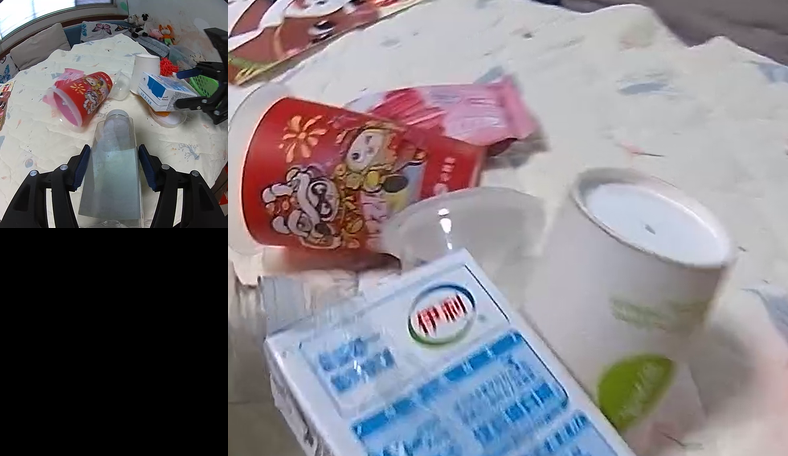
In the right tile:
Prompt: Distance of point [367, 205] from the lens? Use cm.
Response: approximately 21.0 cm

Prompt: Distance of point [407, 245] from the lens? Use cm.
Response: approximately 20.3 cm

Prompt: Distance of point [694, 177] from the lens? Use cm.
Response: approximately 30.3 cm

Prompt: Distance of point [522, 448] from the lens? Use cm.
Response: approximately 10.7 cm

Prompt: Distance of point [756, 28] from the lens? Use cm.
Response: approximately 91.0 cm

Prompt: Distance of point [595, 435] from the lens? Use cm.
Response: approximately 11.5 cm

